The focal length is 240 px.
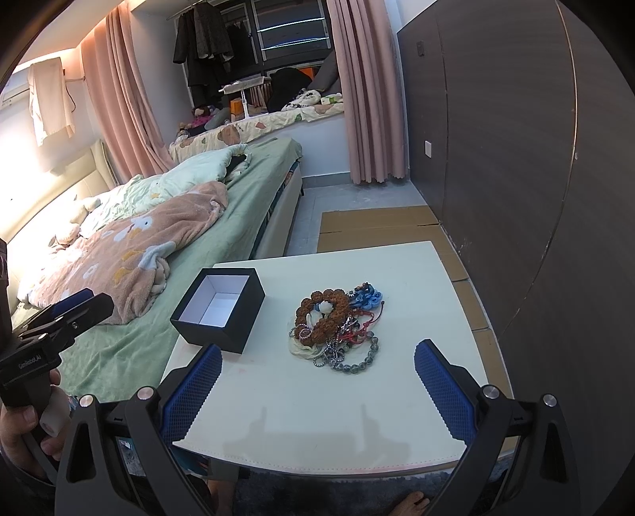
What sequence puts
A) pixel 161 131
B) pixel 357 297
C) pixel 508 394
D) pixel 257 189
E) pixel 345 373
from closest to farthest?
pixel 345 373 < pixel 357 297 < pixel 508 394 < pixel 257 189 < pixel 161 131

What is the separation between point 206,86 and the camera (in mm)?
1608

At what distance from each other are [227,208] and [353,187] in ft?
4.18

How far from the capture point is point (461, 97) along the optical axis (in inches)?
26.22

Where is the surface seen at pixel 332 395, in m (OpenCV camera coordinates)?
(0.017, 0.144, 0.260)

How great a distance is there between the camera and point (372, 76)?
1167 mm

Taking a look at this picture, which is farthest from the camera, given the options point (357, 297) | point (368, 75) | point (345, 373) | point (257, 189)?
point (368, 75)

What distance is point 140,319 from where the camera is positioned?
0.41 metres

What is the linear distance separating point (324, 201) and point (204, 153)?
35.31 inches

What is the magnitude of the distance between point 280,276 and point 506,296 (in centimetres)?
72.5

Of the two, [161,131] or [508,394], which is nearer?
[508,394]

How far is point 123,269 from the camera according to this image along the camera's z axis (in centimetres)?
42.9

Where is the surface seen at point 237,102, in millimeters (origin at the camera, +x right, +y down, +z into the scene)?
(-643, -1357, 1525)

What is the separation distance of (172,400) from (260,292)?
1.073ft

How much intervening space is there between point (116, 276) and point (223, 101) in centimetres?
258.8

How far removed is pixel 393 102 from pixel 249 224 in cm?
135.1

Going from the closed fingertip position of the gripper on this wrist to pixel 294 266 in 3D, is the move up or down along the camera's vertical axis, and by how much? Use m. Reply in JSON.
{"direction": "up", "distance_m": 0.047}

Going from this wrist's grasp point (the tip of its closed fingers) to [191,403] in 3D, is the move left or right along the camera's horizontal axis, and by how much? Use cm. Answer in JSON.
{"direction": "left", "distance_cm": 4.8}

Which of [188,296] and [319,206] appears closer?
[188,296]

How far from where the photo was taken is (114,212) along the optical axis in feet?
3.18

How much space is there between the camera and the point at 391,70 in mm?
1135

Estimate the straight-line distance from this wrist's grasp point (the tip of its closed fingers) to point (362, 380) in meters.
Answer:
0.17

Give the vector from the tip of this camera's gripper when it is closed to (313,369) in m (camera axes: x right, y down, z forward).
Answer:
(-0.007, 0.086, 0.162)

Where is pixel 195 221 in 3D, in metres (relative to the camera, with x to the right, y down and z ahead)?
(-0.366, -0.152, 0.654)

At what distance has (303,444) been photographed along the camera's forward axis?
218 mm

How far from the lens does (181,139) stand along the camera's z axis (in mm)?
1735

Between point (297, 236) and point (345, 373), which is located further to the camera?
point (297, 236)
